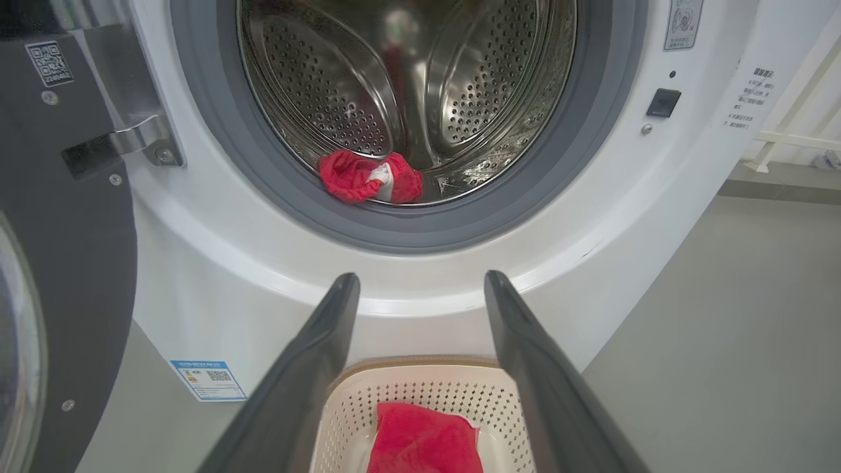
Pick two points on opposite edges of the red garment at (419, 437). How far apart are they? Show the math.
True span: about 13.7 cm
Endpoints: (376, 437), (477, 437)
Apparent span = 477 - 376 = 101 px
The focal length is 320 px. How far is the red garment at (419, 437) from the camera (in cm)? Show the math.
Distance = focal length * true span / apparent span = 320 * 13.7 / 101 = 43.4 cm
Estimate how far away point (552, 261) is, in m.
0.35
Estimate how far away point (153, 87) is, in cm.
22.0
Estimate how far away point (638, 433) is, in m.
0.54
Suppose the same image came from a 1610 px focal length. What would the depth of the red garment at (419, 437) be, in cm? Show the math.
Distance = focal length * true span / apparent span = 1610 * 13.7 / 101 = 218.4 cm
